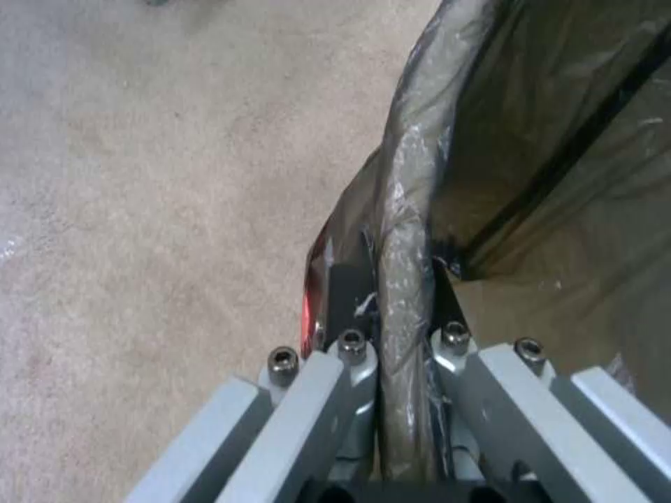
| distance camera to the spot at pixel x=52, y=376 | 330 mm |
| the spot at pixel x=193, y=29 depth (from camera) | 514 mm |
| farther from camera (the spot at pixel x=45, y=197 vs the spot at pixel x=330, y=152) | the spot at pixel x=330, y=152 |
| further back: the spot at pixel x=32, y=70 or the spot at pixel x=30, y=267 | the spot at pixel x=32, y=70 |
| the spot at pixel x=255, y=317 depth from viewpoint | 381 mm |
